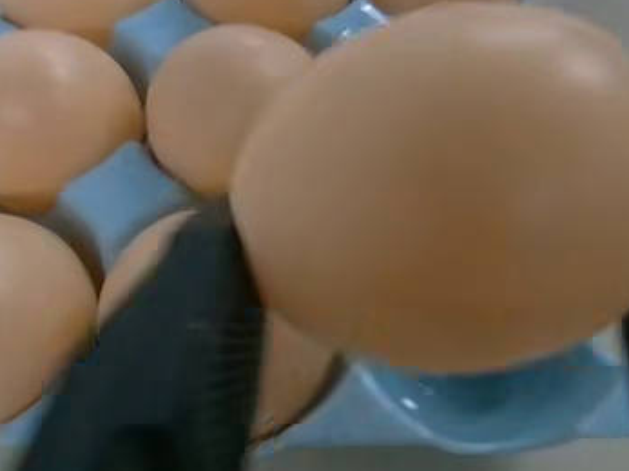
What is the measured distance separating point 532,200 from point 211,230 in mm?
37

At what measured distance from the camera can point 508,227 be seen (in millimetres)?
69

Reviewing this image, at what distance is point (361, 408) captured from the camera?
11.5cm

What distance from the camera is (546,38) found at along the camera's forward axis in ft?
0.237

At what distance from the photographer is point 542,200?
6.8 centimetres

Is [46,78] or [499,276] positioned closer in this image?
[499,276]

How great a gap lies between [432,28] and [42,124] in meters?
0.094

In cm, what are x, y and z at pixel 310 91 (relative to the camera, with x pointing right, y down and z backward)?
(0.0, -1.6, -8.0)

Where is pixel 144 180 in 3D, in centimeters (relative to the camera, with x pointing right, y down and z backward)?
(-3.3, -1.1, -14.5)

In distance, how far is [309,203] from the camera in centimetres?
7.6

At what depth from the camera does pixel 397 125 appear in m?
0.071

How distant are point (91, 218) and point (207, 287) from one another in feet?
0.248

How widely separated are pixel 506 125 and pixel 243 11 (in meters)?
0.114

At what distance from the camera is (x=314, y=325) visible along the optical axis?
0.266 ft

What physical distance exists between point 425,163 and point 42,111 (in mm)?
98

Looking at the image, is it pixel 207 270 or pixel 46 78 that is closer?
pixel 207 270

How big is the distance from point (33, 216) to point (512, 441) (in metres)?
0.102

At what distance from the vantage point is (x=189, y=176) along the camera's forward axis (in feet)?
0.470

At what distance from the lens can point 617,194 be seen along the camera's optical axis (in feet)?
0.229

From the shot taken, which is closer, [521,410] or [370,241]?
[370,241]

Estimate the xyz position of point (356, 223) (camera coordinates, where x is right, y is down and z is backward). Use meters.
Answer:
(0.004, -0.001, -0.073)
